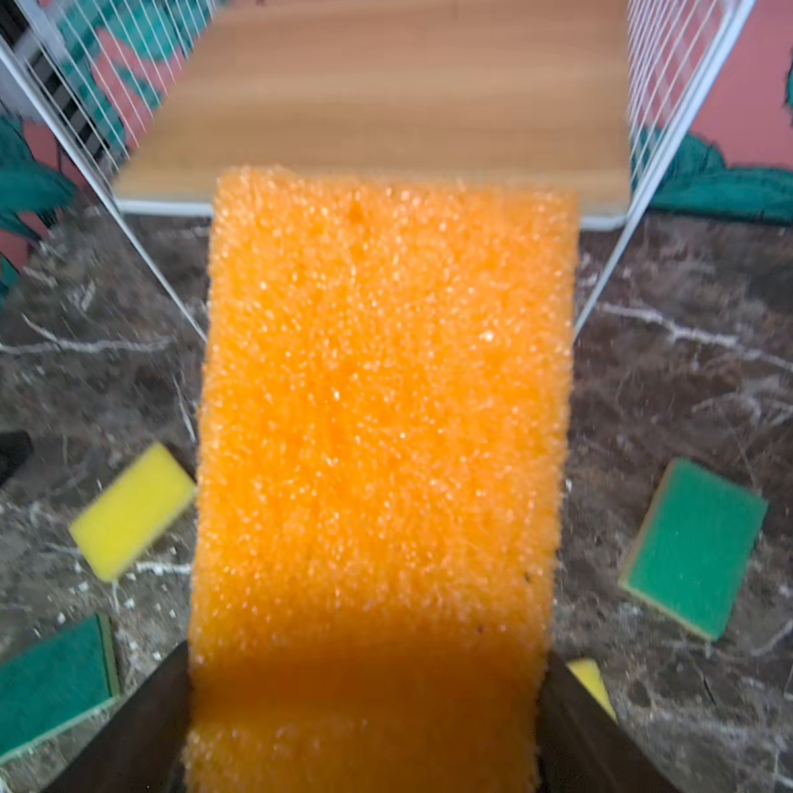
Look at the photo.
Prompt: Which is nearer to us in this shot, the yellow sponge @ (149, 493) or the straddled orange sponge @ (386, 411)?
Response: It looks like the straddled orange sponge is nearer.

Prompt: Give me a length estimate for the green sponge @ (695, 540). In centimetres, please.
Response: About 11.6 cm.

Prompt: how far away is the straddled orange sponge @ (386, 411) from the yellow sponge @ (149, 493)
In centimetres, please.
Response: That's roughly 42.9 cm.

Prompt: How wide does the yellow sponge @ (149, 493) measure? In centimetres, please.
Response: Probably around 7.4 cm.

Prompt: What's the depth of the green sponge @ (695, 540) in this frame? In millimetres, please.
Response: Roughly 355 mm from the viewpoint.

